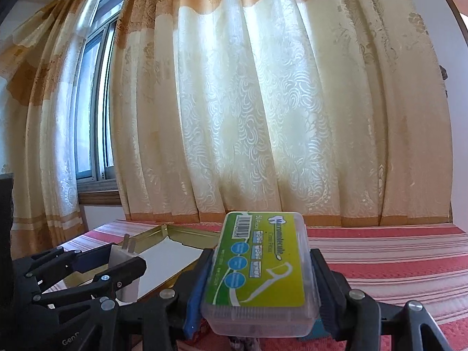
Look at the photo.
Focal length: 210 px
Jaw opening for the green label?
0.042 m
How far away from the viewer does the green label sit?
0.096 m
